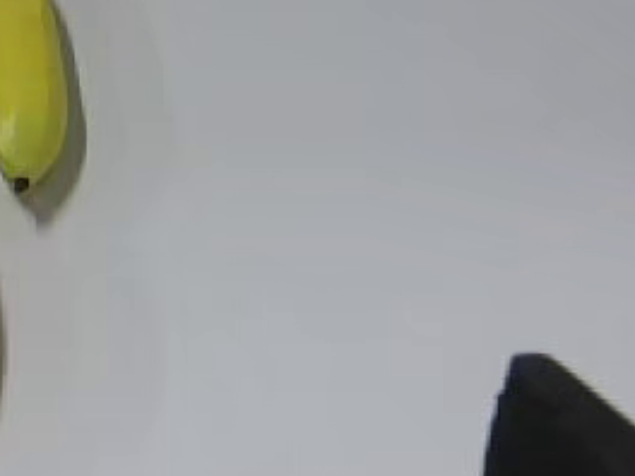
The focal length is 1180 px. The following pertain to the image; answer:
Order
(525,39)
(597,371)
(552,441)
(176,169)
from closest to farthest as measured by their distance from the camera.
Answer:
(552,441), (597,371), (176,169), (525,39)

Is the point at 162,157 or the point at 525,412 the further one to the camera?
the point at 162,157

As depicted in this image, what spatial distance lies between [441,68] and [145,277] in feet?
0.47

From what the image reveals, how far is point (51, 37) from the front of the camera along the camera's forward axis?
1.372 feet

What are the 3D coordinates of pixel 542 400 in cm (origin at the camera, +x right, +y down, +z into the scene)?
(2.0, 1.5, 10.9)

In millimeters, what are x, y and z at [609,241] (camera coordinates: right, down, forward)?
(99, 1, 415)

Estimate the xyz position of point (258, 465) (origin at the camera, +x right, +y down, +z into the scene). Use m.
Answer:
(-0.018, 0.069, 0.361)

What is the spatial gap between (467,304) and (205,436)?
0.324ft

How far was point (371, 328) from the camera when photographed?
39.0 cm

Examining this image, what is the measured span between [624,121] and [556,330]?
0.10 meters

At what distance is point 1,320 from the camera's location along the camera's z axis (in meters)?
0.38

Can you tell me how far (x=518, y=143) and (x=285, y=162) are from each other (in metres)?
0.09

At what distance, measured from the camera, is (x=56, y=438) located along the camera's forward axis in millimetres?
362

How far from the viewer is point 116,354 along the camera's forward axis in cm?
38.0

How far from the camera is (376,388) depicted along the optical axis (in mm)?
379

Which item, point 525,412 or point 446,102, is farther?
point 446,102

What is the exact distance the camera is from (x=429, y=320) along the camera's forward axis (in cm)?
39.4

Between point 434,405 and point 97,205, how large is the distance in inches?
5.32

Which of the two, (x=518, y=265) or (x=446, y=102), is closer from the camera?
(x=518, y=265)

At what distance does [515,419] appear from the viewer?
0.11 m

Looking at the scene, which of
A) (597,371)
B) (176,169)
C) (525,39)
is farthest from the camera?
(525,39)

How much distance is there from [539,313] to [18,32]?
20.5cm

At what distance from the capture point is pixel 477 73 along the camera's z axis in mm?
456
